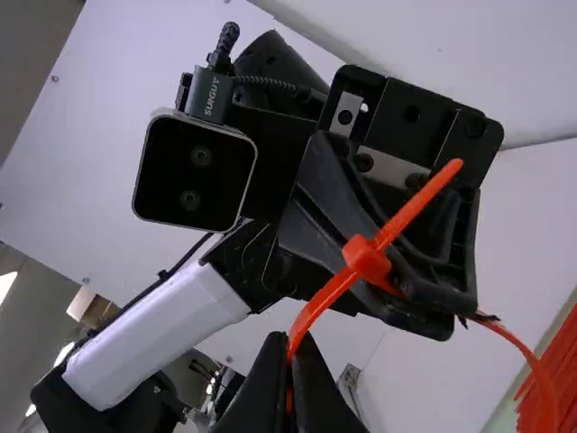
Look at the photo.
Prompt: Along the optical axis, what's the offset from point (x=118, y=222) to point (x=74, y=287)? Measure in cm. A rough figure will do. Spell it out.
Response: two hundred seven centimetres

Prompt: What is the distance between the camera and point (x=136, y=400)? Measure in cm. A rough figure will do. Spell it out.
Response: thirty-three centimetres

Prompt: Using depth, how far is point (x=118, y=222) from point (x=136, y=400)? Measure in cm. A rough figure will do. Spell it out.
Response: fifty-eight centimetres

